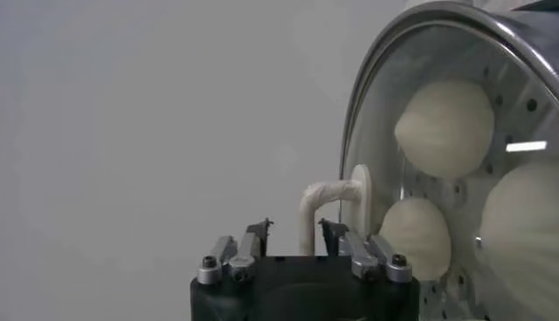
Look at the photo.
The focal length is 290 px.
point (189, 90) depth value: 54.8 cm
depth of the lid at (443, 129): 18.8 cm
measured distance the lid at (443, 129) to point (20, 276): 70.4 cm
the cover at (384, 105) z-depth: 24.5 cm
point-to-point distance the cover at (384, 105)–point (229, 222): 39.3 cm
